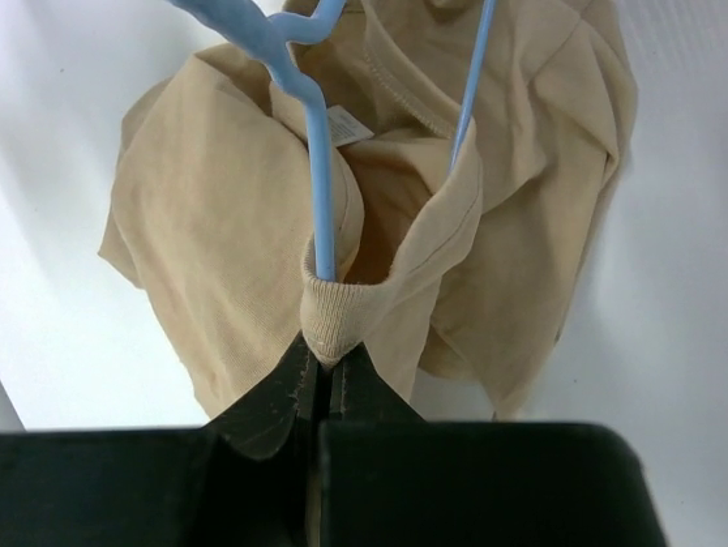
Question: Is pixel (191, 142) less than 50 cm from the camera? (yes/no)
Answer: yes

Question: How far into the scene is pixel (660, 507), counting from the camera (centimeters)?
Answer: around 26.9 cm

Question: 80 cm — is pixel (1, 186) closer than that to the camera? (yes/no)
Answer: yes

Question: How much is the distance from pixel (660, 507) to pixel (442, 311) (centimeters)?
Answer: around 15.8 cm

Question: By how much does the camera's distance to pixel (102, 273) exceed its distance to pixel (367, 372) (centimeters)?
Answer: around 31.1 cm

